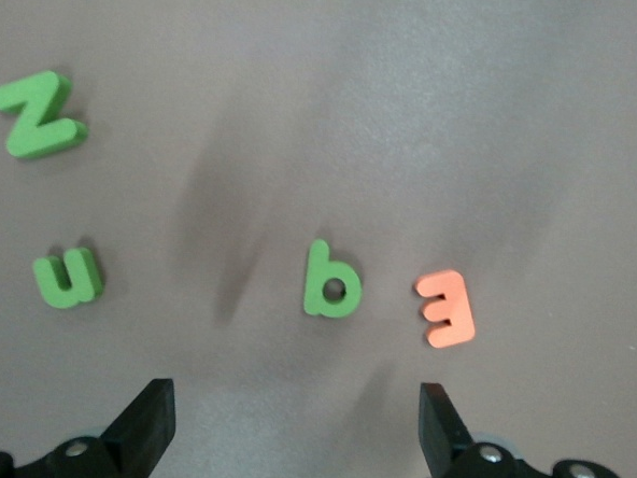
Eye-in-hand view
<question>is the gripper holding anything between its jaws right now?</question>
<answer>No, it's empty</answer>
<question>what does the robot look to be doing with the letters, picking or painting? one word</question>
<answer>Picking</answer>
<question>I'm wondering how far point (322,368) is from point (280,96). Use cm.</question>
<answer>12.4cm</answer>
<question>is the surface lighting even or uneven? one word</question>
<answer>Uneven</answer>
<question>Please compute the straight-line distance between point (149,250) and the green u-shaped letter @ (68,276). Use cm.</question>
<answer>4.0cm</answer>
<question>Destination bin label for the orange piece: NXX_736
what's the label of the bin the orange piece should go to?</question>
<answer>The orange piece should go to the bin labelled NXX_736.</answer>
